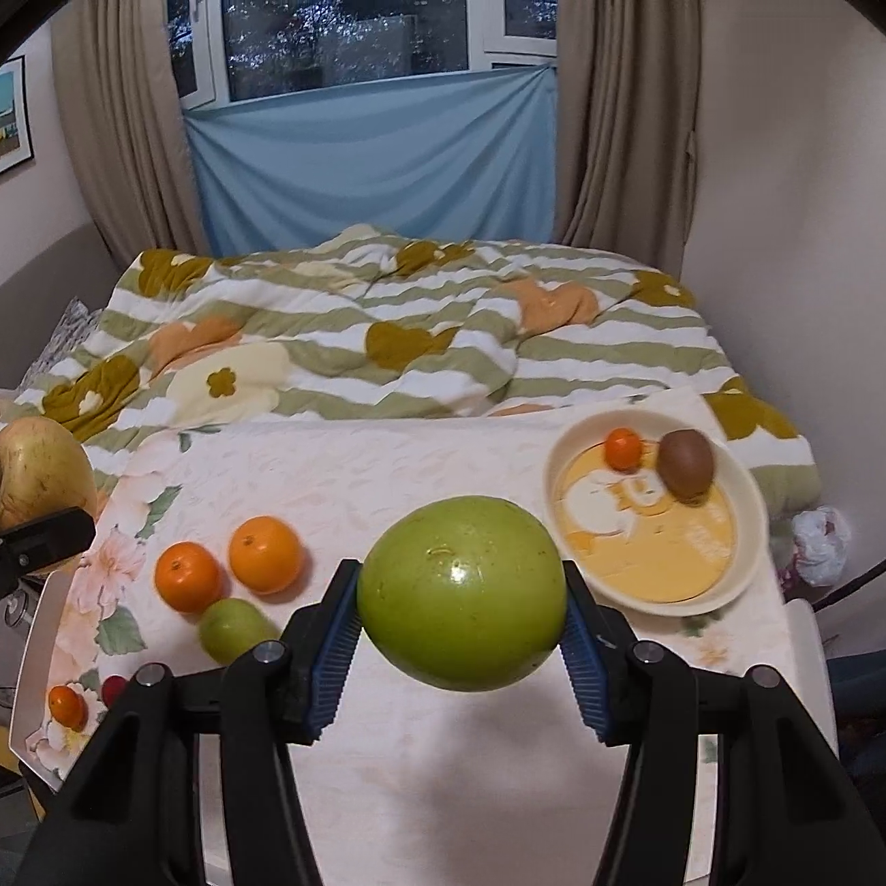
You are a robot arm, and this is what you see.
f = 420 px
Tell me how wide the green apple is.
The green apple: about 0.052 m.
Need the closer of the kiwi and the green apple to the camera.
The green apple, I think.
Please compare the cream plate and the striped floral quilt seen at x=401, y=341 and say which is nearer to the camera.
The cream plate sits closer.
